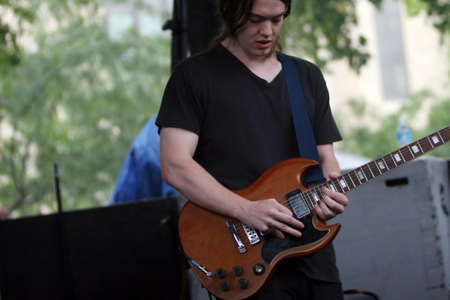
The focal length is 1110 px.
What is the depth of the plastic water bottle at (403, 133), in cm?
1045.3
